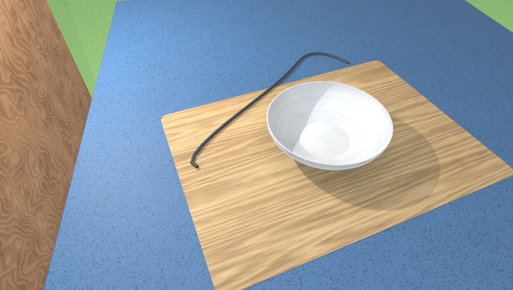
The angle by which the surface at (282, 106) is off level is 48°.
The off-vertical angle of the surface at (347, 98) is 42°.
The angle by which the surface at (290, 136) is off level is 25°.
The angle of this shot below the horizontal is 46°.
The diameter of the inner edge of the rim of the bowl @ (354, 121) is 16.5 cm.
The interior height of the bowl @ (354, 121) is 4.1 cm.
